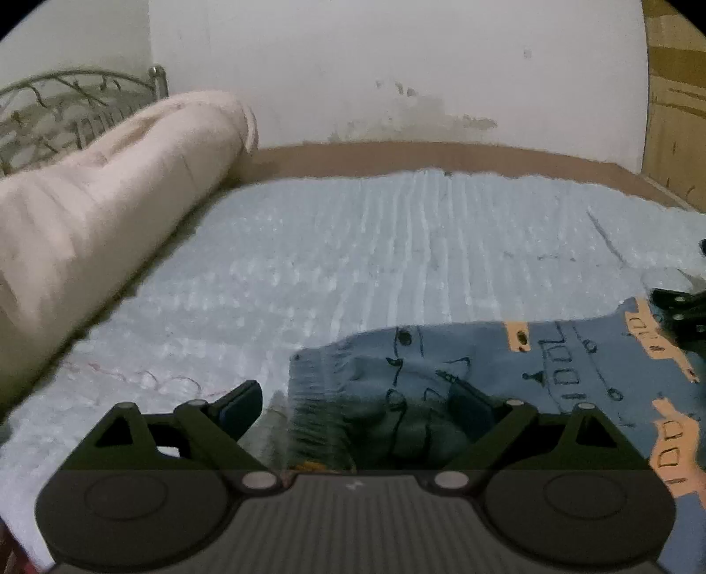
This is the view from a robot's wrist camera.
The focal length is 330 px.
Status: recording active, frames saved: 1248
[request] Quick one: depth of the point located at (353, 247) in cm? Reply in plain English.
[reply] That's 32.7 centimeters.
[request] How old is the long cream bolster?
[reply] I can't tell how old the bolster is from a photo.
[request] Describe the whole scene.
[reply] A pale blue cover is spread over a bed, with a long cream bolster on the left and a crumpled blue patterned garment or cloth near the front. Behind the bed are a metal bed frame and a white wall with worn patches. Dark gripper parts stick into view at the bottom.
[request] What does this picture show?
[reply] It shows a gripper's view of a bed with a pale cover, a cream bolster and a crumpled blue patterned cloth on it.
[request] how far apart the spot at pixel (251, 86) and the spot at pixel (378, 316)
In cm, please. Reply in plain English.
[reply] It's about 143.9 centimeters.
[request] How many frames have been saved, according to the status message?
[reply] The status message says 1248 frames have been saved.
